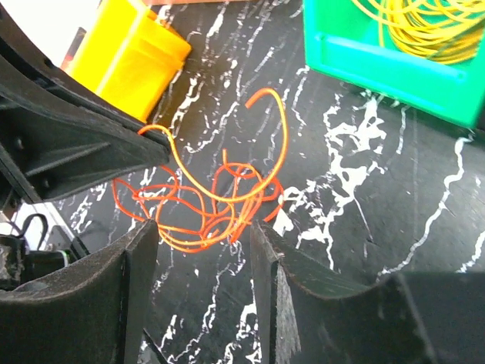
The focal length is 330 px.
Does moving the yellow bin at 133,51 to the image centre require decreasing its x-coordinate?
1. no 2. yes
1
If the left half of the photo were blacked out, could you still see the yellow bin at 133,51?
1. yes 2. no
2
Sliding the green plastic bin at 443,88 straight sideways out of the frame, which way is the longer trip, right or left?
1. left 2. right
1
